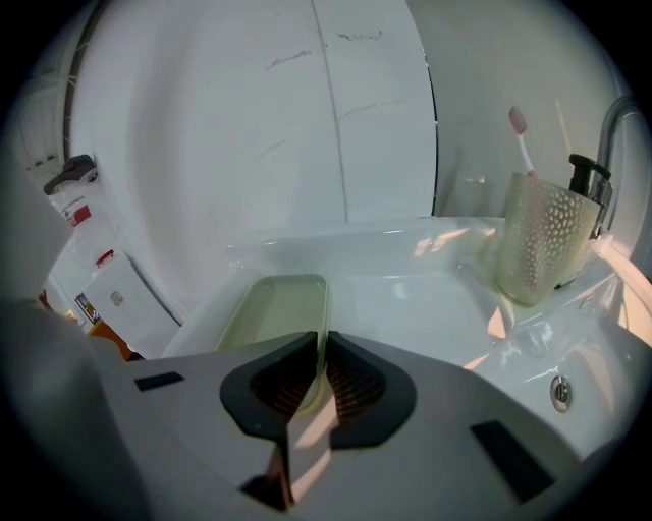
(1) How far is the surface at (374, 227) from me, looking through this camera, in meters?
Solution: 0.164 meters
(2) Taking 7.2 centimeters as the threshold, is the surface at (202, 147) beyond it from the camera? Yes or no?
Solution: yes
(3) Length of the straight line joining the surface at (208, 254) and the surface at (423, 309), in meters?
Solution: 0.367 meters
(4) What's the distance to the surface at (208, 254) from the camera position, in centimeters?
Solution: 27.0 centimeters
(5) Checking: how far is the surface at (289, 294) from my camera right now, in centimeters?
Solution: 15.4 centimeters
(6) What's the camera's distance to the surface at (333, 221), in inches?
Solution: 7.3 inches
